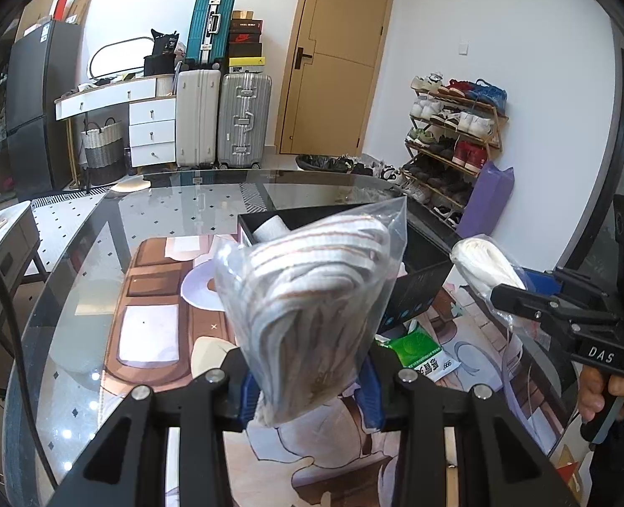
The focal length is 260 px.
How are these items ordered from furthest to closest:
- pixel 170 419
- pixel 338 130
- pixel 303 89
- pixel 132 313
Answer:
1. pixel 338 130
2. pixel 303 89
3. pixel 132 313
4. pixel 170 419

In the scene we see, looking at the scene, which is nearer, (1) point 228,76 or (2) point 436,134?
(1) point 228,76

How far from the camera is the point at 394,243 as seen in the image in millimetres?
80

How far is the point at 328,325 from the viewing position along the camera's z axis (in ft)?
0.232

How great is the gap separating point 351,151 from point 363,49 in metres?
1.133

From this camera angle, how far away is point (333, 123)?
2.317 m

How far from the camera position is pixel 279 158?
218.1 centimetres

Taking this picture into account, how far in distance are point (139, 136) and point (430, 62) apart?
2276mm

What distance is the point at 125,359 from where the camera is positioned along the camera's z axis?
15.5cm

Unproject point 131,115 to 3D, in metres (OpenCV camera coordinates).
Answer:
(-1.218, -0.944, 1.233)

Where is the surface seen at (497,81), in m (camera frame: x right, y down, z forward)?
(1.193, -1.124, 1.044)

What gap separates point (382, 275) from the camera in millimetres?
76

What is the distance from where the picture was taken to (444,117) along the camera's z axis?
1.302 metres

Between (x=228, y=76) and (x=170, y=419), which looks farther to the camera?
(x=228, y=76)

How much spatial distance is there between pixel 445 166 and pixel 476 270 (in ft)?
5.804

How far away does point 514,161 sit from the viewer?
3.676 ft

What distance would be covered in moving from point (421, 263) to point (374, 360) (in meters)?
0.199

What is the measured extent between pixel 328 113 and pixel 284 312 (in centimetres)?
257.3

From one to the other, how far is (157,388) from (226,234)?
21.6cm

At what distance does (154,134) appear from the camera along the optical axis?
1385 millimetres

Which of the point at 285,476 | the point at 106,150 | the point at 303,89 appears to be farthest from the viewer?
the point at 303,89

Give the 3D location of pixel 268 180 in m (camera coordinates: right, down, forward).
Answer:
(-0.091, -0.154, 0.523)

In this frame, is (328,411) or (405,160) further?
(405,160)
